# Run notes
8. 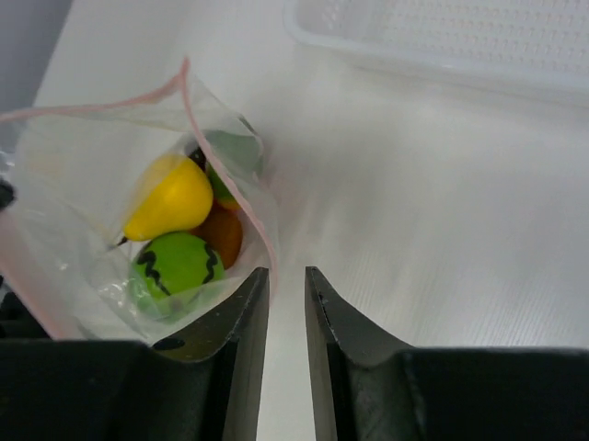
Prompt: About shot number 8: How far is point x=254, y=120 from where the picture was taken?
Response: 46.0 centimetres

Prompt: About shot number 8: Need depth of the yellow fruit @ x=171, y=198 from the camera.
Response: 30.4 centimetres

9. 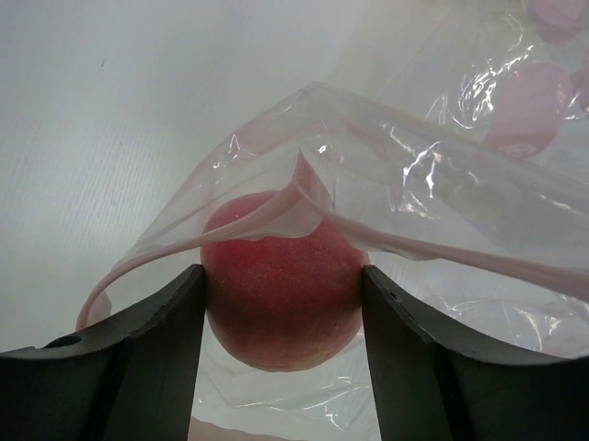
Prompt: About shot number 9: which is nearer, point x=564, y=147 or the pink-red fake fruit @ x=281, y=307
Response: the pink-red fake fruit @ x=281, y=307

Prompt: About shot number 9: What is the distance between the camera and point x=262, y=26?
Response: 29.4 centimetres

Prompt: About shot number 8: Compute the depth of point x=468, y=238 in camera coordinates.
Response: 35.2 centimetres

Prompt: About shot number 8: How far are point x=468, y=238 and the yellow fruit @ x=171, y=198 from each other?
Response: 28.1 centimetres

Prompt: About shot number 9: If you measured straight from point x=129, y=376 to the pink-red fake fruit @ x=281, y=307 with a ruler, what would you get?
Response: 6.7 centimetres

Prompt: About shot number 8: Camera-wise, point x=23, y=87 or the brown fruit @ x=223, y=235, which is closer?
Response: the brown fruit @ x=223, y=235

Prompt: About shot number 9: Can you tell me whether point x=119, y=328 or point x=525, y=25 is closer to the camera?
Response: point x=119, y=328

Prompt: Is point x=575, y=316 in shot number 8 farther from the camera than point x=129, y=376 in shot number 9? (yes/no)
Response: yes

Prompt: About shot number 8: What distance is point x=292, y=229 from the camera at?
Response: 42.0 centimetres

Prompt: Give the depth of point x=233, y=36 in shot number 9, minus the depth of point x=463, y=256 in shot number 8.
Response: -5.6 centimetres

